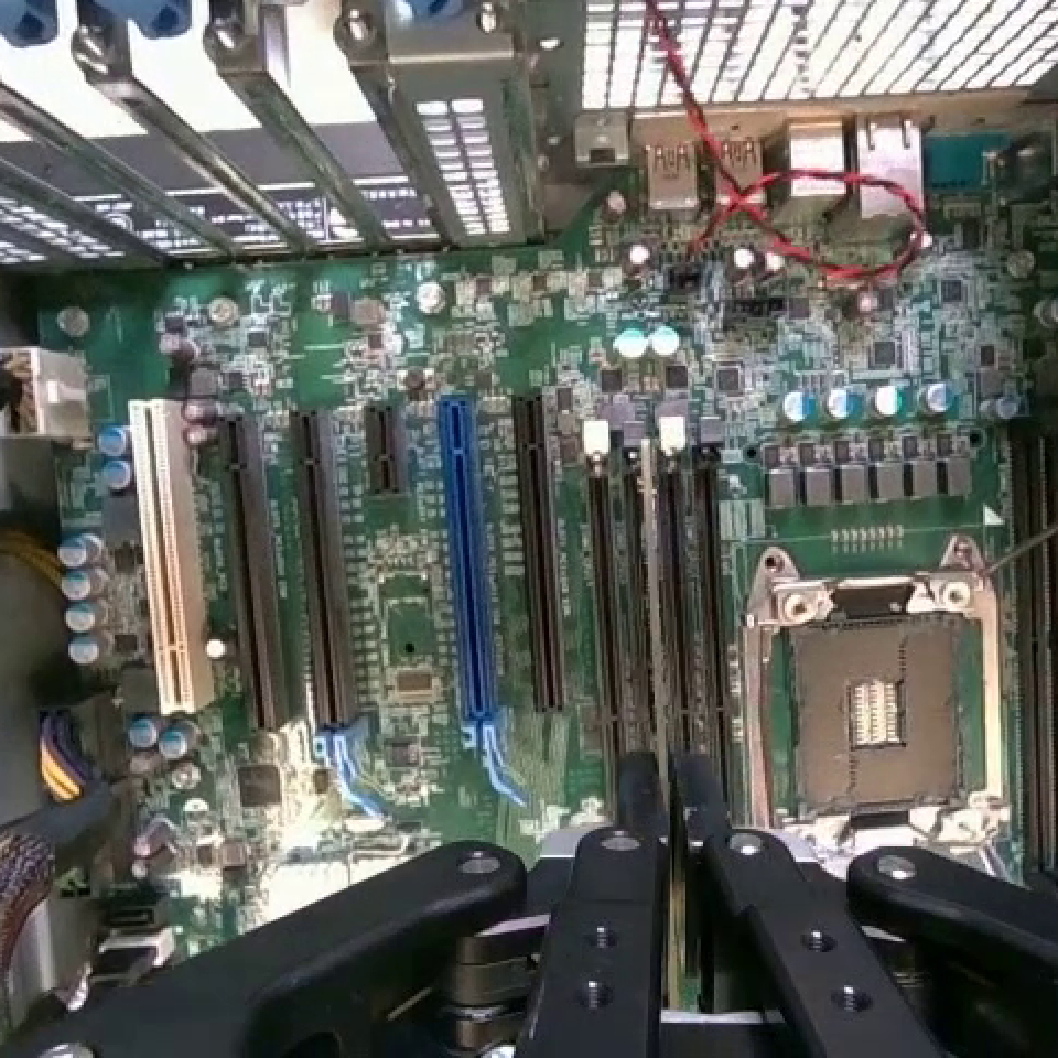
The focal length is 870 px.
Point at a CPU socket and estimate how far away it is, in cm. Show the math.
Location: (876, 695)
Opposite edges: (742, 694), (1000, 682)
Span in pixels = √((1000 − 742)² + (694 − 682)²) = 258 px
Actual span ≈ 7.8 cm
Distance from the camera = focal length × actual span ÷ span in pixels = 870 × 7.8 ÷ 258 = 26.3 cm
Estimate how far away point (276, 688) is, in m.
0.25
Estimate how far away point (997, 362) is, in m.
0.25
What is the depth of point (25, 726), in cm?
23.5
